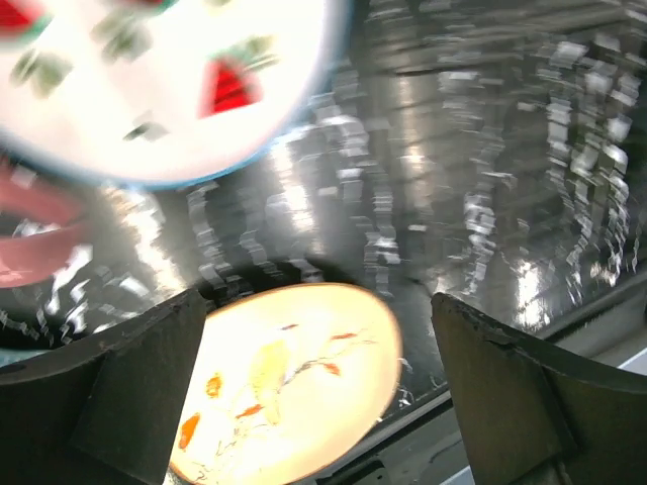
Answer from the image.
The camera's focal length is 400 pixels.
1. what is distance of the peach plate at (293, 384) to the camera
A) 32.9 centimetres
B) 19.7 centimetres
A
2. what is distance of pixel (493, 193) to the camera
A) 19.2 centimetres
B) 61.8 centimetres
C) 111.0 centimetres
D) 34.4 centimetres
D
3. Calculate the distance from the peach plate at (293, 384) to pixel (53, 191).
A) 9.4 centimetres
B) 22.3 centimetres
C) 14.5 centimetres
B
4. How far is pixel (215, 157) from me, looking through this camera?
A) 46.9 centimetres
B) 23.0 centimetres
B
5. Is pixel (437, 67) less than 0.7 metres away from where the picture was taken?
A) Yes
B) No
A
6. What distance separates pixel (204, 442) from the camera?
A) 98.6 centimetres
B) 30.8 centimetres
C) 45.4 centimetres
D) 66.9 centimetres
B
